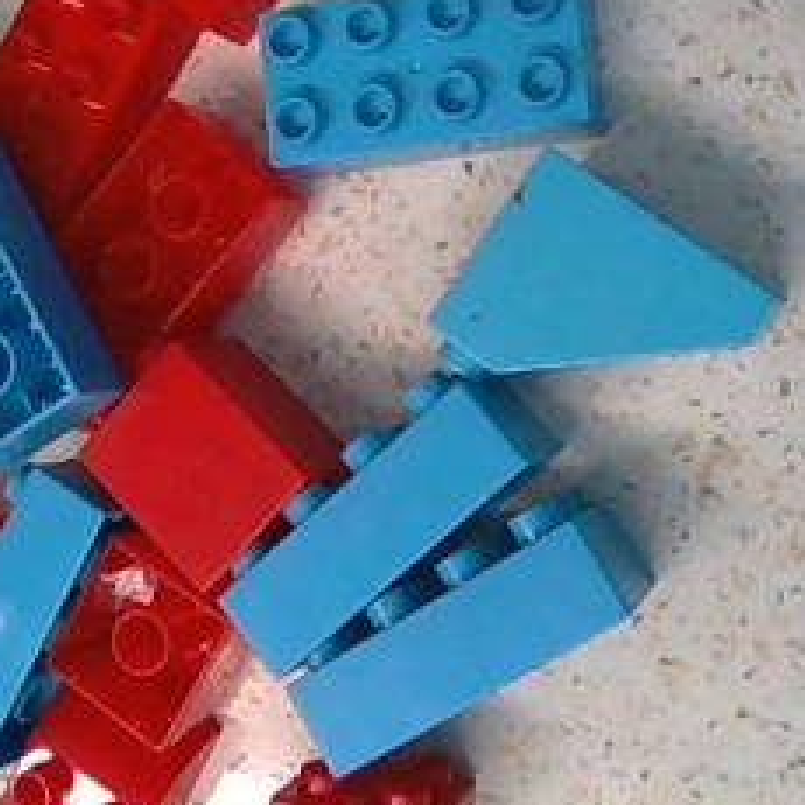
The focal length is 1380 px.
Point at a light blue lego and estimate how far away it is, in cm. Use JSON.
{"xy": [470, 442], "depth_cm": 24.3}
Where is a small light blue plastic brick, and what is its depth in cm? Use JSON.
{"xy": [463, 61], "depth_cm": 25.9}
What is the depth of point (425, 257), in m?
0.279
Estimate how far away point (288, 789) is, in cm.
25.7
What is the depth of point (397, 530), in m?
0.247
